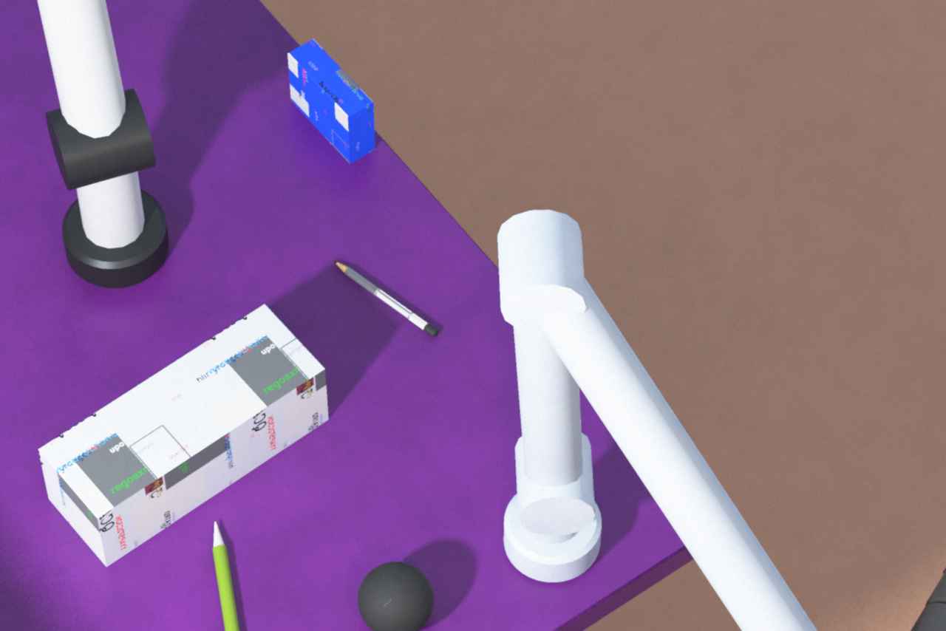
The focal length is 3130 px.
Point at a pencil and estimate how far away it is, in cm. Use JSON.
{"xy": [389, 300], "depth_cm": 250.1}
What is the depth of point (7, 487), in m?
2.41
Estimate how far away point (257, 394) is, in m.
2.37
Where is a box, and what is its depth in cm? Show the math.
Pixel: (332, 101)
Edges: (287, 53), (375, 147)
Size in the image = √((375 - 287)² + (147 - 53)²) = 129 px
Real size ≈ 10.6 cm
Depth = focal length × real size / size in the image = 3130 × 10.6 / 129 = 257.2 cm
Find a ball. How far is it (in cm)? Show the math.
Pixel: (395, 598)
Edges: (358, 596), (433, 596)
Size in the image = 433 - 358 = 75 px
Real size ≈ 5.6 cm
Depth = focal length × real size / size in the image = 3130 × 5.6 / 75 = 233.7 cm
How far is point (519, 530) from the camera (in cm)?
234.8
